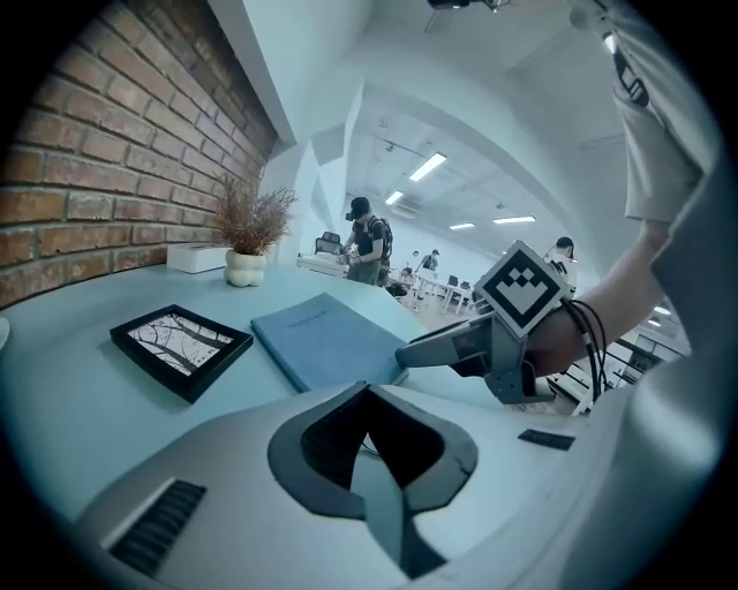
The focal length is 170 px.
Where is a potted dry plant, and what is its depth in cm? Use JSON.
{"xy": [249, 220], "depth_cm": 32.9}
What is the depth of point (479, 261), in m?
4.836
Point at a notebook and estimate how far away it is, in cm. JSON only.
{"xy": [324, 345], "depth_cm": 22.5}
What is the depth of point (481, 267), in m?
4.834
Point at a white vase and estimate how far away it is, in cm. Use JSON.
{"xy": [245, 271], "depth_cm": 36.5}
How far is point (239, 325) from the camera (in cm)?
23.0
